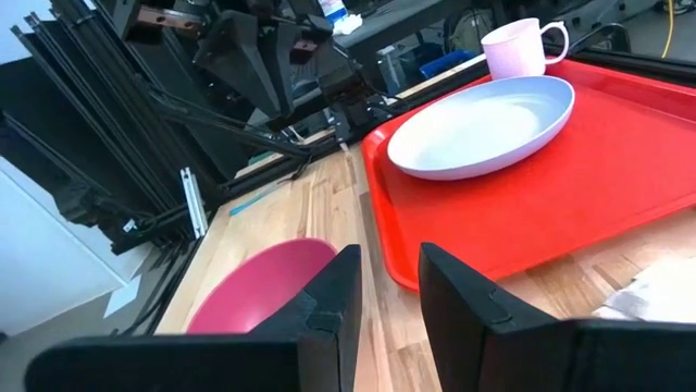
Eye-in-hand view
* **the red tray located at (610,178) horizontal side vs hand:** Right
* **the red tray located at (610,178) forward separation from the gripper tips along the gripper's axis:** 22.9 cm
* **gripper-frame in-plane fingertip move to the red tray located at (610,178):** Right 23.6 cm and down 4.7 cm
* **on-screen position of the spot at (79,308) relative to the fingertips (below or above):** Below
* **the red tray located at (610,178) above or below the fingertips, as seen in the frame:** Above
